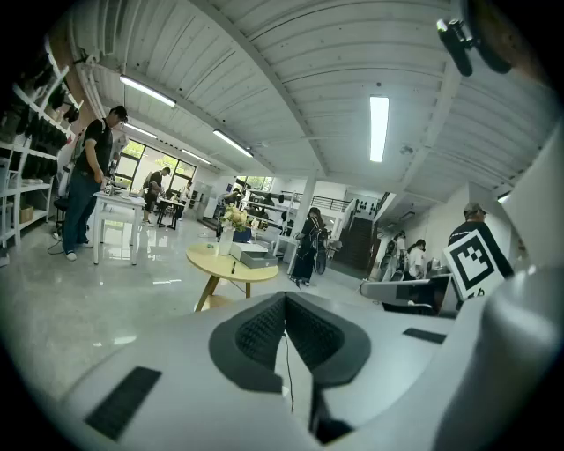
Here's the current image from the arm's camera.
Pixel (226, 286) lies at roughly 163 centimeters from the camera.
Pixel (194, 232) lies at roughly 368 centimeters from the camera.
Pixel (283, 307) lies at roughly 10 centimeters from the camera.
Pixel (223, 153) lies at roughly 415 centimeters from the camera.
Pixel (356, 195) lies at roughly 456 centimeters from the camera.
